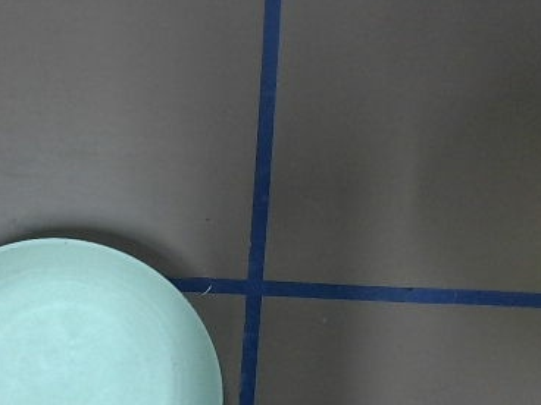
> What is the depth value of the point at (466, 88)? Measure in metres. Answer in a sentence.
Its depth is about 0.45m.
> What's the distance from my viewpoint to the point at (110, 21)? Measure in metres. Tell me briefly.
0.43m from the camera.
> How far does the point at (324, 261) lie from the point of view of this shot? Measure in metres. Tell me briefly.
Estimated at 0.45m.
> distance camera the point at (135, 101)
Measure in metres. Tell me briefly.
0.44m, roughly.
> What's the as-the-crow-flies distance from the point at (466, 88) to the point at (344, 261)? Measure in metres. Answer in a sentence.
That's roughly 0.13m.
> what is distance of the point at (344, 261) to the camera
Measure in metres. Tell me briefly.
Depth: 0.45m.
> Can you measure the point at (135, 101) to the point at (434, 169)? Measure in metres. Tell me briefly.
Roughly 0.20m in a straight line.
